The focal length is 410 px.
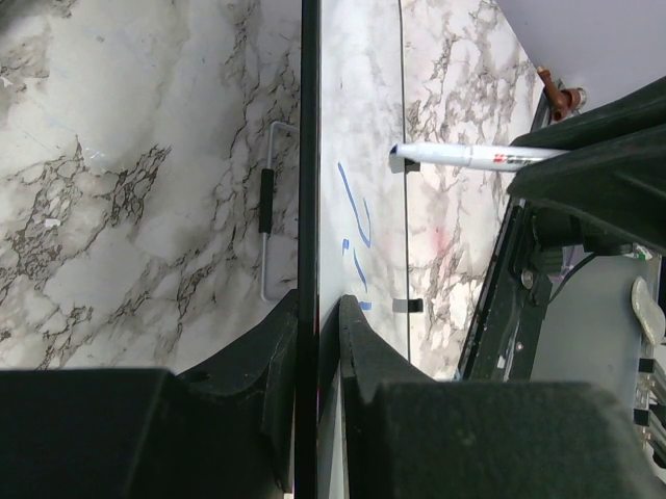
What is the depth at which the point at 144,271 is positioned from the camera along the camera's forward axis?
27.4cm

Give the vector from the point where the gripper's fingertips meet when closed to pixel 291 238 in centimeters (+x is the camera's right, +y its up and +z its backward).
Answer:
(-3.1, 3.2, -20.0)

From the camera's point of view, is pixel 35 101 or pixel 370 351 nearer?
pixel 370 351

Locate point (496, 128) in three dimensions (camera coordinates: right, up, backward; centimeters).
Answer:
(23.3, 18.2, -58.6)

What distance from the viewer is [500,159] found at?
15.9 centimetres

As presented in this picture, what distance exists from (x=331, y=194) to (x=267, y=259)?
8.17 inches

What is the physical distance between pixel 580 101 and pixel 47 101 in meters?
0.778

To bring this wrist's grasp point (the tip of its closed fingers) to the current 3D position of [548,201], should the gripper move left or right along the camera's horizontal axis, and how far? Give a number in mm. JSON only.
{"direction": "right", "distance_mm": 95}

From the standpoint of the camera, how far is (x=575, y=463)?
30 millimetres

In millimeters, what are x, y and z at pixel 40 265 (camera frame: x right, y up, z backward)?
(-175, -7, -239)

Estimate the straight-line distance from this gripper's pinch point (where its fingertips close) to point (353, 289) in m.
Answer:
0.020

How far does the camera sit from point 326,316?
122 millimetres

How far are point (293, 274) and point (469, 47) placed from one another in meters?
0.438

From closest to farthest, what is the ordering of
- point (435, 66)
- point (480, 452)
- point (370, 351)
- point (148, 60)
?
point (480, 452) < point (370, 351) < point (148, 60) < point (435, 66)

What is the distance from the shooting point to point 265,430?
0.072m

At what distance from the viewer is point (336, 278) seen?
13.7 centimetres

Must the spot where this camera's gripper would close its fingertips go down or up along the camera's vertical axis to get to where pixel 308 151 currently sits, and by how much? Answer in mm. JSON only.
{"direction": "up", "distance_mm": 49}

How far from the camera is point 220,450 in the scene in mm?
55

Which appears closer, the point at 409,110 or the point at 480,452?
the point at 480,452

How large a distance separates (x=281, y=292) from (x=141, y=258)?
11.2 centimetres

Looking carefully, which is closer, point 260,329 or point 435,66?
point 260,329

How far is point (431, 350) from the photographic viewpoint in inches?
17.52

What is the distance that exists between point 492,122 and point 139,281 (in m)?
0.516

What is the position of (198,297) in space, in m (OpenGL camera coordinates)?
(-0.100, -0.031, -0.295)

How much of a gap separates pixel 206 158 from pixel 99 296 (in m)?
0.125

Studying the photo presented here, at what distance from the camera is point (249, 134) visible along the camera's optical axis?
0.335 m

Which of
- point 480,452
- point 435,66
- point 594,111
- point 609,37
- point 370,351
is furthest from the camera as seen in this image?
point 609,37
